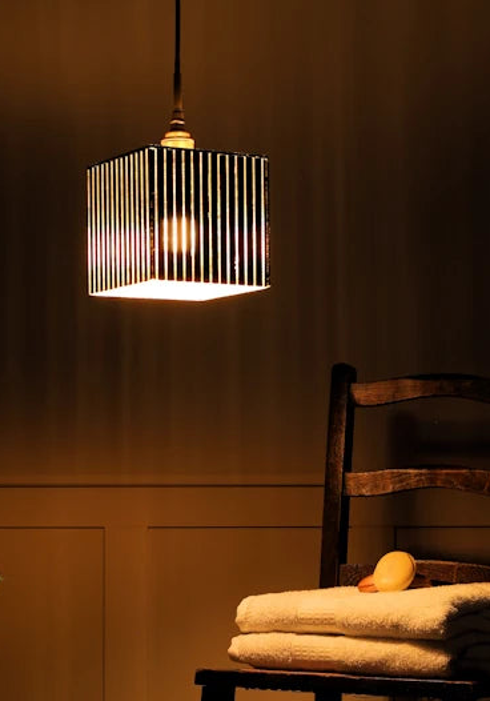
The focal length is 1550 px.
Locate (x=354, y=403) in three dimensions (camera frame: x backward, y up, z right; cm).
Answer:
(-289, -10, 20)

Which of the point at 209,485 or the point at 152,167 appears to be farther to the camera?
the point at 209,485

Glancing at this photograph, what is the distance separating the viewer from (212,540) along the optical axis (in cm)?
313

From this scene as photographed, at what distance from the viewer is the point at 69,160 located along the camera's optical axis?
318cm

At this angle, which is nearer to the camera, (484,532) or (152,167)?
(152,167)

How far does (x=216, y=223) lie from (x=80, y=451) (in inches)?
33.5

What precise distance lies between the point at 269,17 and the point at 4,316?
0.83 metres

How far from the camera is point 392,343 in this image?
3210 mm

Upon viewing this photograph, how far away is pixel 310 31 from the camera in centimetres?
327

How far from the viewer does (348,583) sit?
9.26ft

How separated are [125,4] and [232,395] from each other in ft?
2.73

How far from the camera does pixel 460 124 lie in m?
3.28

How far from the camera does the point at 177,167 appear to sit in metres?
2.37

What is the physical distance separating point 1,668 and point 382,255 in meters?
1.15

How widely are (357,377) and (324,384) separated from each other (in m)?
0.07

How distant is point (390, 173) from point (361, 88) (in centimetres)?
19

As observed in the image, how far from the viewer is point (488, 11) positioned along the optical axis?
3314 millimetres

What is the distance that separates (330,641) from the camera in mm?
2449

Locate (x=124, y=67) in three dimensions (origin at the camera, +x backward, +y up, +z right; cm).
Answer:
(-322, 58, -25)

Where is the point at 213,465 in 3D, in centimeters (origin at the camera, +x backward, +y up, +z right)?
(-314, -23, -6)
